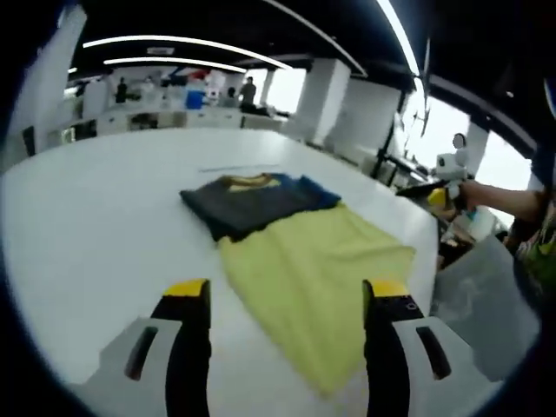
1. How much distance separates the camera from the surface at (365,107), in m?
It's roughly 4.105 m from the lens.
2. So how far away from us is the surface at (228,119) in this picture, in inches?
I'd estimate 88.2 in.
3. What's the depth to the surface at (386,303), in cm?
Depth: 7.4 cm.
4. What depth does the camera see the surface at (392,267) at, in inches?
Its depth is about 11.6 in.
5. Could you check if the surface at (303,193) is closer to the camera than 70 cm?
yes
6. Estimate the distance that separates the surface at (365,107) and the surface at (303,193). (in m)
Somewhere around 4.928 m.
